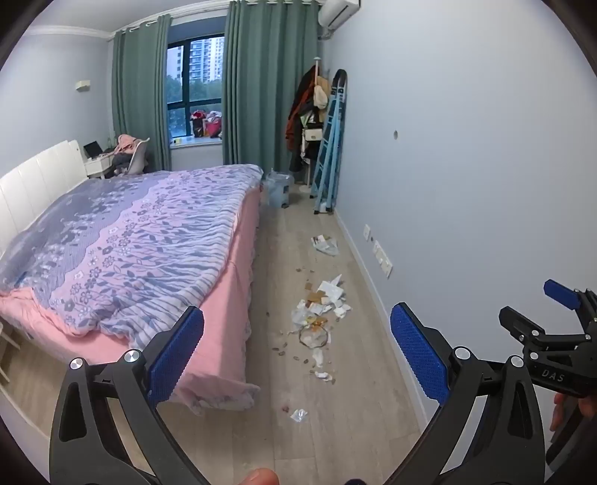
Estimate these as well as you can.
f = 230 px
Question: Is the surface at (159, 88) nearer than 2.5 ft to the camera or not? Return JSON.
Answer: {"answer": false}

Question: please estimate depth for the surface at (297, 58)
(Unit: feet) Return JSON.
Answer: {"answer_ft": 6.3}

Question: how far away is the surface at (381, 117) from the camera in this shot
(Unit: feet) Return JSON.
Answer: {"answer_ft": 3.6}

